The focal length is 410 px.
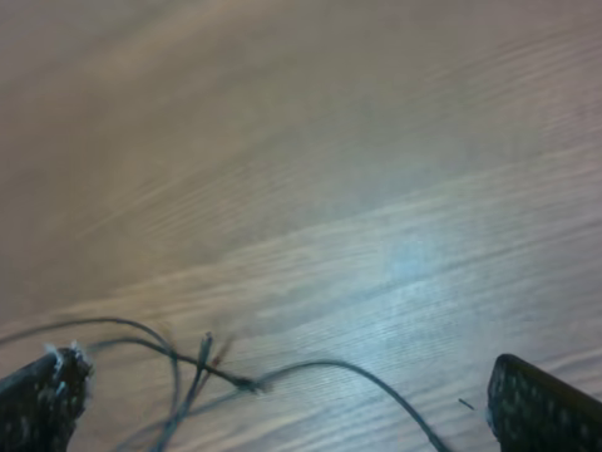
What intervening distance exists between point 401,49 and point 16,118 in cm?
54.1

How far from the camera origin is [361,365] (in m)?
0.352

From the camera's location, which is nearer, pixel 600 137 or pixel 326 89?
pixel 600 137

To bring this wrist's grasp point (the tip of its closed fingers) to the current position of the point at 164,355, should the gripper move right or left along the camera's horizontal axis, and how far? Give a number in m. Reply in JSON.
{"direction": "left", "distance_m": 0.135}

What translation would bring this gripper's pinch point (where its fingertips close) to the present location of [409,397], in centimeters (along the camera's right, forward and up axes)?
(9.1, 24.0, -10.6)

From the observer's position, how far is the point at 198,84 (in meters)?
0.493

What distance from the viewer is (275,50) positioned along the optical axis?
47.3 centimetres

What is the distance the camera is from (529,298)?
32.9 cm

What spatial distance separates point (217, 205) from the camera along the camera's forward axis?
1.437 feet

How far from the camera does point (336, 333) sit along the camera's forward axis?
0.365 metres

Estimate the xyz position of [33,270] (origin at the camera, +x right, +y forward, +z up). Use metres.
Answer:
(-0.328, 0.489, -0.054)

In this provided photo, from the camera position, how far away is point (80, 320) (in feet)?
1.471

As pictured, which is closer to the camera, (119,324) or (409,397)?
(409,397)

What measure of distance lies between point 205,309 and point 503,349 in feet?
0.889

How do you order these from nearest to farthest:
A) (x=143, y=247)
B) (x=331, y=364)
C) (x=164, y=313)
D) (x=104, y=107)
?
(x=331, y=364) → (x=164, y=313) → (x=143, y=247) → (x=104, y=107)

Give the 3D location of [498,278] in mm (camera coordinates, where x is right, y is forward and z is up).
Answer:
(164, 340, -43)

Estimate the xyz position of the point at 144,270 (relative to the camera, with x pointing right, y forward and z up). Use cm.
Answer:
(-17.1, 44.2, -4.9)

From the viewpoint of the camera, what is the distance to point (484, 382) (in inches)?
12.68

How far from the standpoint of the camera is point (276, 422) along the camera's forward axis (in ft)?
1.178

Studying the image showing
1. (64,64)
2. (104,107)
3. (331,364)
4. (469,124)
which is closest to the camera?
(331,364)

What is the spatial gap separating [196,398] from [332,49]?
390 mm

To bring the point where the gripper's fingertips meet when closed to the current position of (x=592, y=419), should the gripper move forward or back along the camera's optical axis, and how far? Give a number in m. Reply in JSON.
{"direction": "back", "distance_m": 0.029}

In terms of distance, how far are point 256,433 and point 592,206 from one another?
0.344 metres

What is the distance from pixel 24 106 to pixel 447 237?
60.6cm

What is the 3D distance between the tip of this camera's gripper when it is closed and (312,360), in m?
0.283

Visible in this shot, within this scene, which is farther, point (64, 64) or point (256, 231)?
point (64, 64)

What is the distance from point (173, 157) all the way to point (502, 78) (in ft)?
1.168
